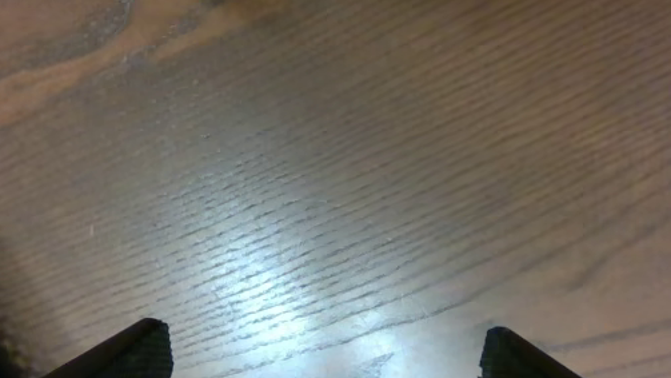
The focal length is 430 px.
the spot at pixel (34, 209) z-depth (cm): 20
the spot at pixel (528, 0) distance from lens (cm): 18
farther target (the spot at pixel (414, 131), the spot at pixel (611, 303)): spot at pixel (611, 303)
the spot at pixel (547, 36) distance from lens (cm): 19
